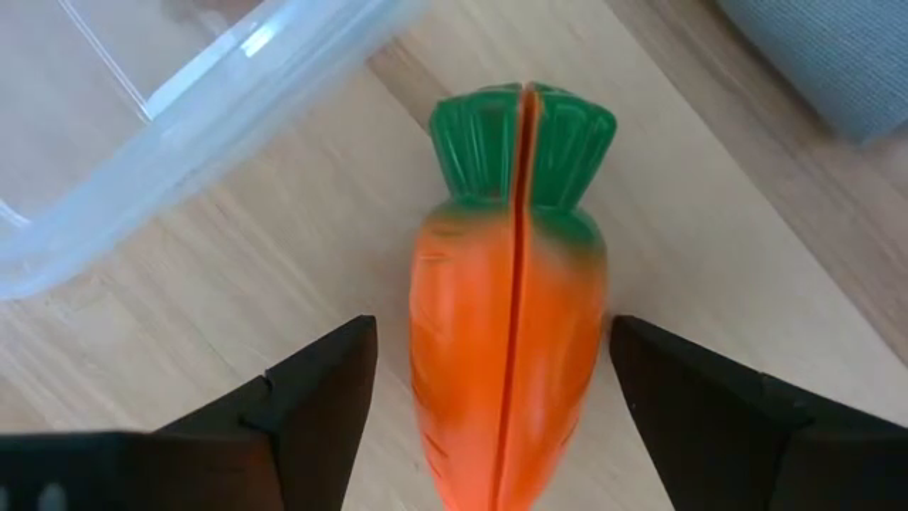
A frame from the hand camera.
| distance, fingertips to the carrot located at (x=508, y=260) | 0.031 m |
